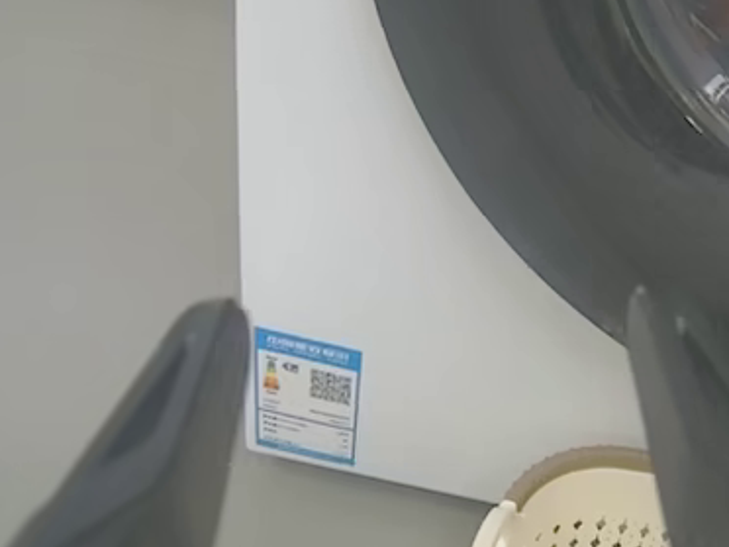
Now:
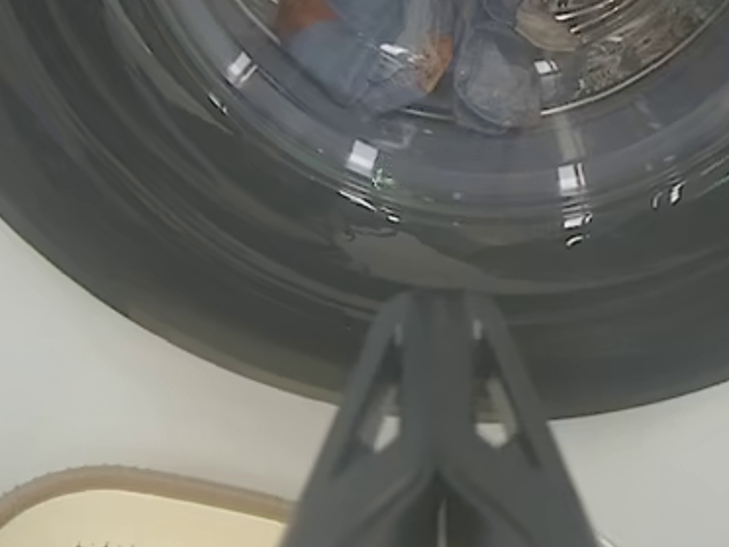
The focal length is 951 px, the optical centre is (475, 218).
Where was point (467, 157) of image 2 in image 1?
out of view
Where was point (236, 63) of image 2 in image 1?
[710, 83]
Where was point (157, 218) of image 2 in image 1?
[649, 217]
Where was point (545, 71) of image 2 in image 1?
out of view
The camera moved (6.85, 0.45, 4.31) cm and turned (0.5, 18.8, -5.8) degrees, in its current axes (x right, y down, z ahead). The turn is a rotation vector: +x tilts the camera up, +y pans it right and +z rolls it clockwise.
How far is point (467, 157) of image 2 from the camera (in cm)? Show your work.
In image 1: out of view, so can't triangulate
Estimated depth ~ 47.0 cm
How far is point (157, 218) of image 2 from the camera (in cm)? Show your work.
In image 1: (649, 217)
Lens distortion: small
Corrected for the turn = (649, 217) rotated by (-0.5, -18.8, 5.8) degrees = (333, 227)
Shift in x = 333 - 157 = 176 px
Pixels from centre = 333 - 475 = -142 px
Depth = (focal length * move right - pixels from centre * move ahead) / shift = (951 * 6.85 - (-142) * 4.31) / 176 = (6514.35 - (-612.02)) / 176 = 7126.37 / 176 = 40.5 cm
